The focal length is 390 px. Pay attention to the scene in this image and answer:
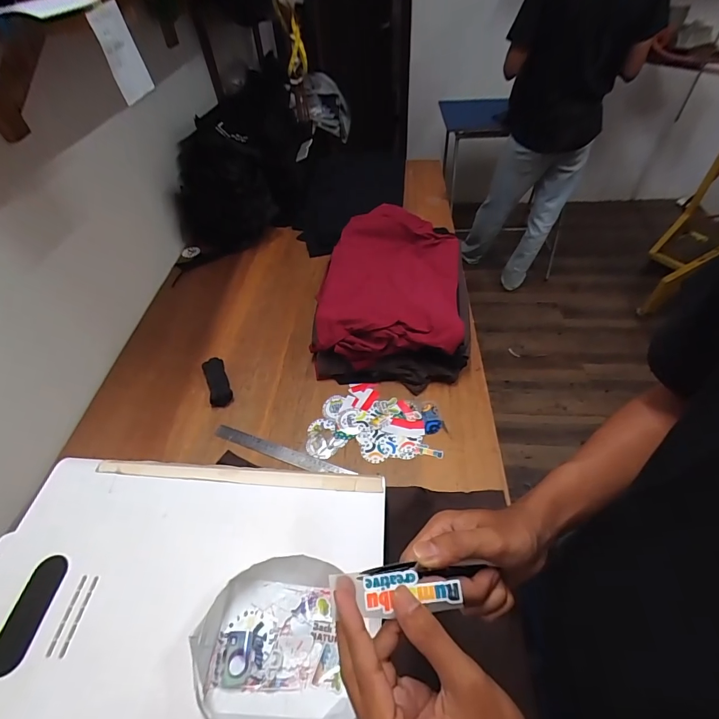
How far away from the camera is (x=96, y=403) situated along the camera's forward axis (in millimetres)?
868

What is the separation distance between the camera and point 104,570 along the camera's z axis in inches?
19.55

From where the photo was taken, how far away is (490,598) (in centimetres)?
30.5

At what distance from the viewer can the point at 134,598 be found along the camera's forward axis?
0.48 meters

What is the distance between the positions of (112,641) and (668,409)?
0.66m

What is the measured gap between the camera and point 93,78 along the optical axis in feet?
1.88

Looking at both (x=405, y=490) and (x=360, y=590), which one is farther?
(x=405, y=490)

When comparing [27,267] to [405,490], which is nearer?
[405,490]

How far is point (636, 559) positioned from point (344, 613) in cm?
28.4

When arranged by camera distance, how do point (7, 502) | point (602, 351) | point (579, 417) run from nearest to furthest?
point (7, 502)
point (579, 417)
point (602, 351)

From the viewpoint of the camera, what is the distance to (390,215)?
112.2 centimetres

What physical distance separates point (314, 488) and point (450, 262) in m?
0.77

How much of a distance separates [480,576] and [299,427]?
1.868 ft

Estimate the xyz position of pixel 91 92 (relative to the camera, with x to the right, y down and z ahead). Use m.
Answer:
(-0.409, -0.408, 0.598)

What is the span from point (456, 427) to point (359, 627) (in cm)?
60.0

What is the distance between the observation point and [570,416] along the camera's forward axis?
1717 millimetres

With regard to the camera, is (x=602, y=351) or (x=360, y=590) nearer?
(x=360, y=590)

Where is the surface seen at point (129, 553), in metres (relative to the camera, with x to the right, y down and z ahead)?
(-0.299, 0.253, 0.510)

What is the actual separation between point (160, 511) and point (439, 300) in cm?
70.2

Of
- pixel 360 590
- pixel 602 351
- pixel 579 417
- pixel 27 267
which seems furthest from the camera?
pixel 602 351

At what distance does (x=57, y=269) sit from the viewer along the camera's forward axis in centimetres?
84.6

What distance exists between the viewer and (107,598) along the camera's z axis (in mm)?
480

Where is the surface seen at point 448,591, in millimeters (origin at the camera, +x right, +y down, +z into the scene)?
(63, 164, 277)
